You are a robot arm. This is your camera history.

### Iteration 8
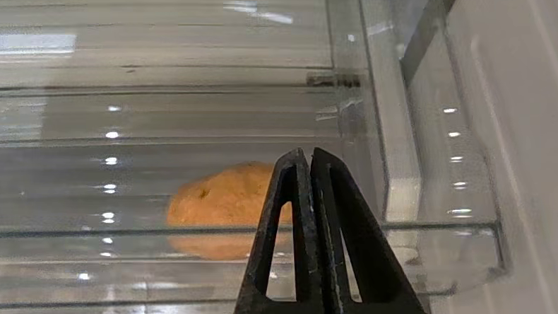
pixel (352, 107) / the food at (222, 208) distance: 18.2 centimeters

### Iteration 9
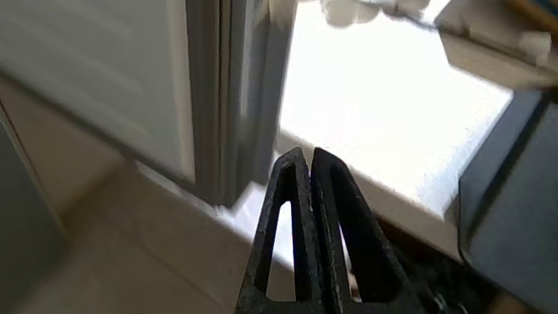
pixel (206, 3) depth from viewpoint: 26.8 centimeters
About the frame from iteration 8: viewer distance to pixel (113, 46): 42.8 centimeters
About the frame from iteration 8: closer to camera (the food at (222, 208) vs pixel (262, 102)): The food at (222, 208)

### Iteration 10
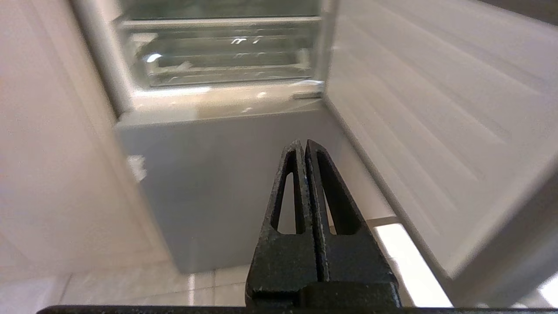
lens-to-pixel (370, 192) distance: 118.0 centimeters
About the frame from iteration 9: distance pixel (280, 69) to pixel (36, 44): 22.4 centimeters
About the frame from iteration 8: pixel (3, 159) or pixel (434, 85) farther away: Pixel (3, 159)

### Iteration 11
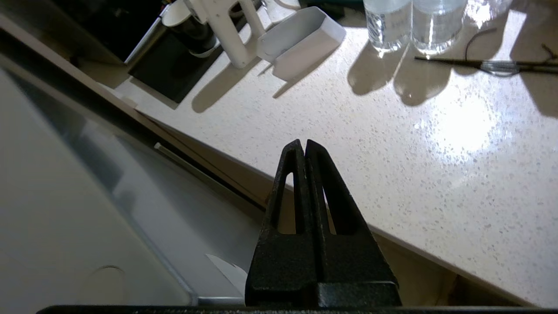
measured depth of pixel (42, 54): 48.8 centimeters
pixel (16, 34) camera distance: 46.7 centimeters
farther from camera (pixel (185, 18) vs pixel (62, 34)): Pixel (62, 34)
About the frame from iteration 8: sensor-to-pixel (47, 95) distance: 42.2 centimeters
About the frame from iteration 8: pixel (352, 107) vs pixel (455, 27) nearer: Pixel (455, 27)
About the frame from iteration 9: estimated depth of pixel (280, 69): 34.1 centimeters
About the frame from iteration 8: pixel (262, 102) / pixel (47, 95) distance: 20.0 centimeters
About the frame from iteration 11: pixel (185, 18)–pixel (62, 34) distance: 41.3 centimeters
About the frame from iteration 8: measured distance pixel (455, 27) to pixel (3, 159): 37.7 centimeters
